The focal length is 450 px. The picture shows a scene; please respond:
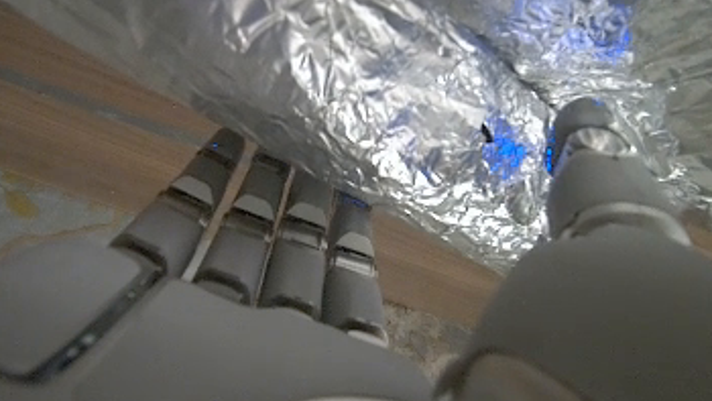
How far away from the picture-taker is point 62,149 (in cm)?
35.0

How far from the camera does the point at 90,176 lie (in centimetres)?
39.7

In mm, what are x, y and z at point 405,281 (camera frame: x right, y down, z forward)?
(47, 74, 448)

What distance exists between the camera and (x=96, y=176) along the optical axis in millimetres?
393

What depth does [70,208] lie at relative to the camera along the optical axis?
0.481m

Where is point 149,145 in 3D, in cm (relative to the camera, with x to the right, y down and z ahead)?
(-14.1, -3.4, 29.8)

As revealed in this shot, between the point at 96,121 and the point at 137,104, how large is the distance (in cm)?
5.4

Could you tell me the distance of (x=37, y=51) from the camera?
0.222m

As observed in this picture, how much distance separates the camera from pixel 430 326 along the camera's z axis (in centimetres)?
54.0

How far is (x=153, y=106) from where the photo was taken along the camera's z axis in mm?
248

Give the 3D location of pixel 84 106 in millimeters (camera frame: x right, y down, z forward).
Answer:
(-169, -54, 270)

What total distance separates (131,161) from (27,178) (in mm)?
217

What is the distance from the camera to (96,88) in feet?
0.800

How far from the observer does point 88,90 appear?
0.815 feet
